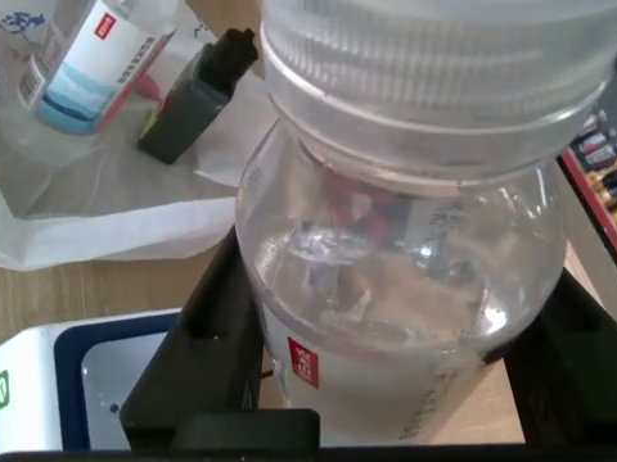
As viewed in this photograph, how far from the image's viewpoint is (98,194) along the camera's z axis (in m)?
0.338

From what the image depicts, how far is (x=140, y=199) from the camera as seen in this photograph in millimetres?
361

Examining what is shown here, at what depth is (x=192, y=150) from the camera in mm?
407

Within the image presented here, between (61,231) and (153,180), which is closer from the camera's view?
(61,231)

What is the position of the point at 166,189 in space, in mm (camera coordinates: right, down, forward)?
(-126, -38, 382)

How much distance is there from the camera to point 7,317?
265 mm

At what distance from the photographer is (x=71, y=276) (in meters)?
0.299

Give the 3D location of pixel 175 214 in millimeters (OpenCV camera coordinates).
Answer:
(-92, -11, 297)

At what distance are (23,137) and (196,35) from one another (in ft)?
0.537

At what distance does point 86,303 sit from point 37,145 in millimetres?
125

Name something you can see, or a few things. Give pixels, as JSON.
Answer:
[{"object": "white barcode scanner", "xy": [54, 377]}, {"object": "white shopping bag", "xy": [3, 193]}, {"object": "clear bottle", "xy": [401, 244]}]

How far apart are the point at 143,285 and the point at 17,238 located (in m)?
0.088

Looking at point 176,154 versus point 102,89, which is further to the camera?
point 176,154

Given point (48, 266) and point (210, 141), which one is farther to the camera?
point (210, 141)

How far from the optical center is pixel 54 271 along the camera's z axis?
11.60 inches

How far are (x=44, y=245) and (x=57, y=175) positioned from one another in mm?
84

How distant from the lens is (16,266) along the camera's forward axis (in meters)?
0.259

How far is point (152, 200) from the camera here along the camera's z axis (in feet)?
1.207
